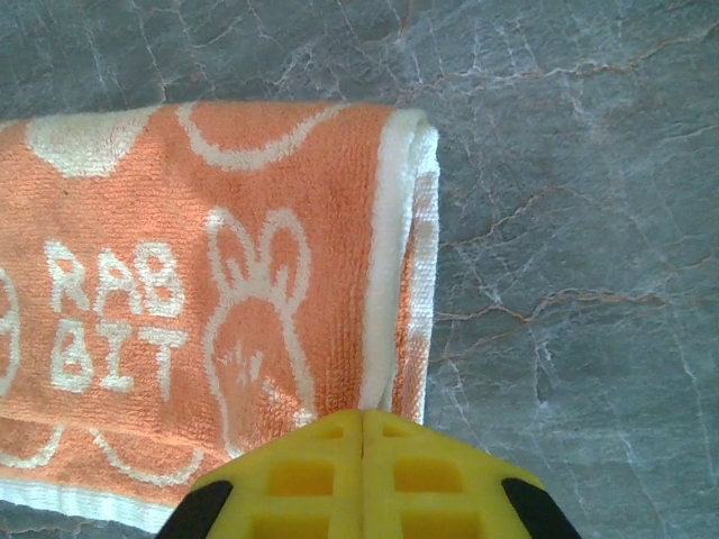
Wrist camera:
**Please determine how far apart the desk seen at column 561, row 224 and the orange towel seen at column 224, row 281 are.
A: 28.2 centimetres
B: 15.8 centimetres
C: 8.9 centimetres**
C

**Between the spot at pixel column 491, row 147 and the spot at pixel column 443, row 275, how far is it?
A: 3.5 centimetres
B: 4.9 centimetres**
A

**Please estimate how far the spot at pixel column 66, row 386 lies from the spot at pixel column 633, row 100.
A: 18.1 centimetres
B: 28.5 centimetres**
A

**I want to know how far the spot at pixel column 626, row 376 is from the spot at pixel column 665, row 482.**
2.8 centimetres.

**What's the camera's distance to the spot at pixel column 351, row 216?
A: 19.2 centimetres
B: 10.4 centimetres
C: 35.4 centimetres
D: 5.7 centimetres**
B

